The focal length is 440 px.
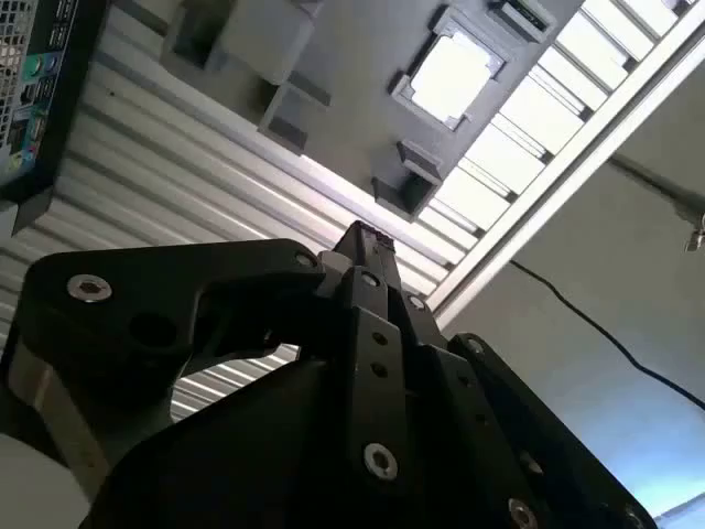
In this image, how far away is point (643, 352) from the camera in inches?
60.69

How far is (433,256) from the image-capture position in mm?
389

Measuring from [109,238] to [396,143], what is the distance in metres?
0.254

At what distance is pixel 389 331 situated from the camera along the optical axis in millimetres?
95

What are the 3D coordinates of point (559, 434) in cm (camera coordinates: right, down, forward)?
(4.4, 3.6, 9.1)

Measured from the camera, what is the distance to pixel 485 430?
7.9 cm

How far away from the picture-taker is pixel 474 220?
0.367 metres

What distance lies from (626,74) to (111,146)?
0.382 metres

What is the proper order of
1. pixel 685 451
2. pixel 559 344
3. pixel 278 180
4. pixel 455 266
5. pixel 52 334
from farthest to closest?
pixel 685 451, pixel 559 344, pixel 455 266, pixel 278 180, pixel 52 334

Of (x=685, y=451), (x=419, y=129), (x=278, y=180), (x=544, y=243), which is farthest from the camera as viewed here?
(x=685, y=451)

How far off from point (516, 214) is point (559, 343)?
1.325 meters

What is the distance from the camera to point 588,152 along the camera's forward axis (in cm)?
33.8

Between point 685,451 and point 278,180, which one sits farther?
point 685,451

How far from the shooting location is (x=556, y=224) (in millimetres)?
1272

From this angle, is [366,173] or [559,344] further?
[559,344]

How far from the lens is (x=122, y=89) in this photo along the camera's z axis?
0.308 meters

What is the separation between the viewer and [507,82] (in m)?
0.301

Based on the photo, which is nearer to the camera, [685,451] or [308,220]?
[308,220]

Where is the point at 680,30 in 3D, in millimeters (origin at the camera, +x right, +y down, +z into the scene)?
(223, -158, 293)

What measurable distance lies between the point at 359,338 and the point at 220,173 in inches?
11.36

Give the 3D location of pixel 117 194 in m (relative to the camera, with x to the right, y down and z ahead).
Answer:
(-0.189, -0.056, 0.349)

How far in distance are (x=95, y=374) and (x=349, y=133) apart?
0.923ft

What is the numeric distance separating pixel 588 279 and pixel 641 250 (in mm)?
170
